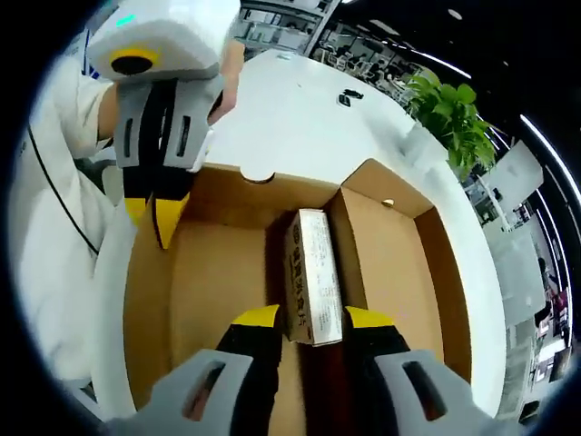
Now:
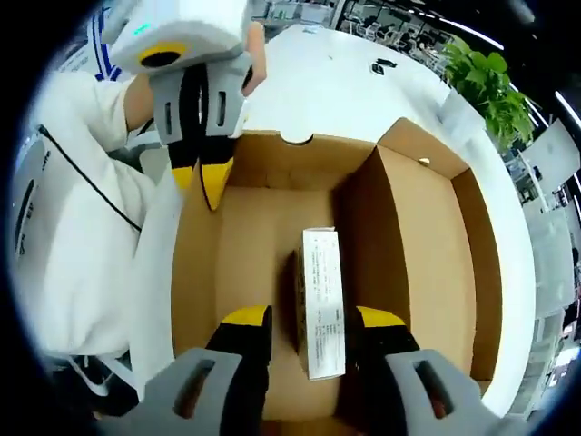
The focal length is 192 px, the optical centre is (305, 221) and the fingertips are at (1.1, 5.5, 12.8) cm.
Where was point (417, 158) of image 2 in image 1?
[381, 200]
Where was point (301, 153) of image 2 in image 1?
[262, 191]
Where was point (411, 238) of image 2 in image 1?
[372, 277]
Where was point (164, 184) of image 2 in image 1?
[121, 210]
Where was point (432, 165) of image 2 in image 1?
[396, 206]
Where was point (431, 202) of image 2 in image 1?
[395, 243]
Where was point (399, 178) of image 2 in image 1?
[362, 220]
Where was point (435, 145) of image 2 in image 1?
[400, 186]
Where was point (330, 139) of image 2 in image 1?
[292, 179]
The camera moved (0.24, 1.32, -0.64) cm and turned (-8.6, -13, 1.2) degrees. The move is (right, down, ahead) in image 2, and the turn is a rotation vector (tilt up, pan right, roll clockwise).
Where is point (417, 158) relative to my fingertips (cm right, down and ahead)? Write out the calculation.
Same point in image 1: (381, 200)
Lens distortion: too large to triangulate
Depth by eye ≈ 17.1 cm
Right of the camera ≈ 11.9 cm
Down from the camera ≈ -6.7 cm
Offset = (right, down, depth) - fingertips = (11.9, -6.7, 17.1) - (1.1, 5.5, 12.8) = (10.8, -12.2, 4.3) cm
If I closed now, would that point be between the fingertips? no
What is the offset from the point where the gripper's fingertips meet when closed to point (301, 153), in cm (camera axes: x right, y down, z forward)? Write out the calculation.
Same point in image 1: (262, 191)
Lens distortion: too large to triangulate
Depth by eye ≈ 16.7 cm
Right of the camera ≈ -0.3 cm
Down from the camera ≈ -6.3 cm
Offset = (right, down, depth) - fingertips = (-0.3, -6.3, 16.7) - (1.1, 5.5, 12.8) = (-1.4, -11.8, 3.9) cm
If I closed now, would that point be between the fingertips? no
